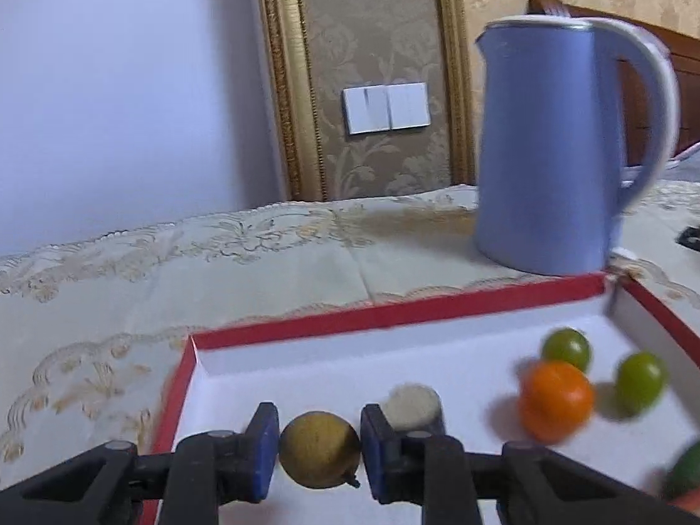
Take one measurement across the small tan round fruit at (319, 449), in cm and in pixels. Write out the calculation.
True size ≈ 2.4 cm
Endpoints: (319, 411), (319, 488)
Apparent size = 488 − 411 = 77 px
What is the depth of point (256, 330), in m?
0.30
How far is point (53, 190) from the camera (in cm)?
80.8
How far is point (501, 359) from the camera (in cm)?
28.6
